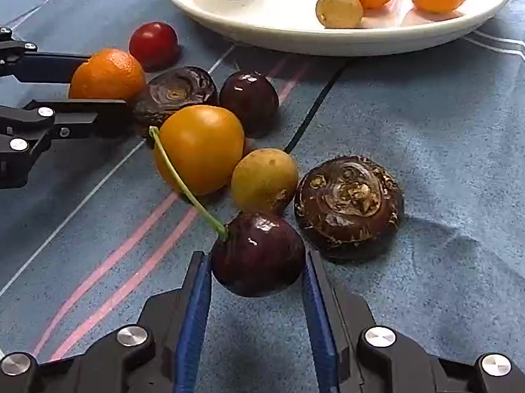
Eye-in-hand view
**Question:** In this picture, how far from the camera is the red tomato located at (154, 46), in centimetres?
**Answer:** 22.7 centimetres

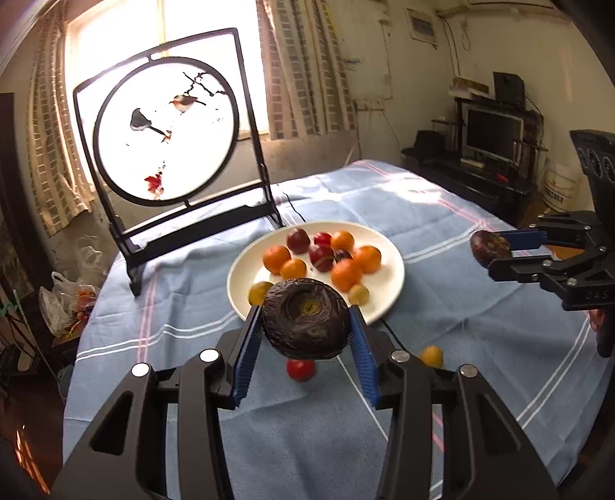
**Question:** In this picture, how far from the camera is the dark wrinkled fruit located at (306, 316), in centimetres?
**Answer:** 10.7 centimetres

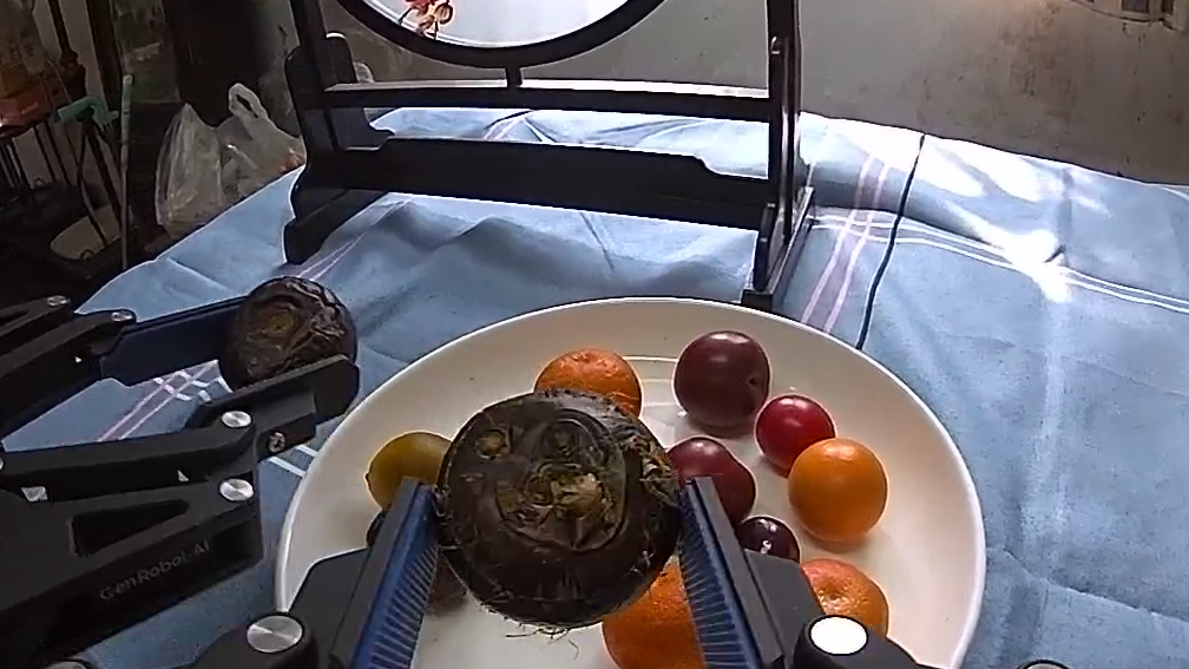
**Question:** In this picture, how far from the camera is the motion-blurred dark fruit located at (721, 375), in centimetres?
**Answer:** 29.7 centimetres

